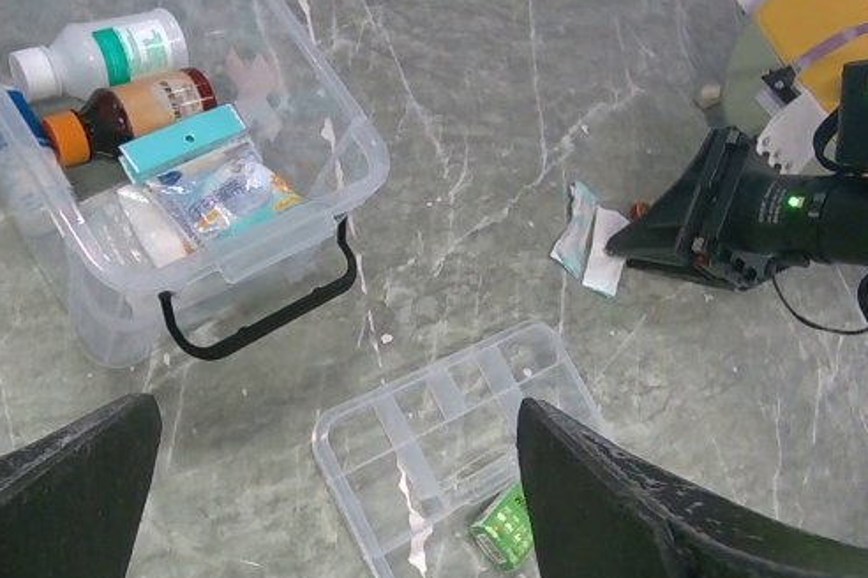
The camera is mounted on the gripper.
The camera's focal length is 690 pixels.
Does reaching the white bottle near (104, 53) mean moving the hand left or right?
Left, that's it.
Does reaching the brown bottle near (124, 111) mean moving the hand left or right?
Left, that's it.
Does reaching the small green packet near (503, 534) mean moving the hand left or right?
Right, that's it.
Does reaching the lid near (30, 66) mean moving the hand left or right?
Left, that's it.
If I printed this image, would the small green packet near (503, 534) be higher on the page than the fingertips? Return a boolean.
False.
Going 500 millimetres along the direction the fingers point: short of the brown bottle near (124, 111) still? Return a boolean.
false
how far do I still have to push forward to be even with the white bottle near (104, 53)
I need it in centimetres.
Approx. 30.2 centimetres.
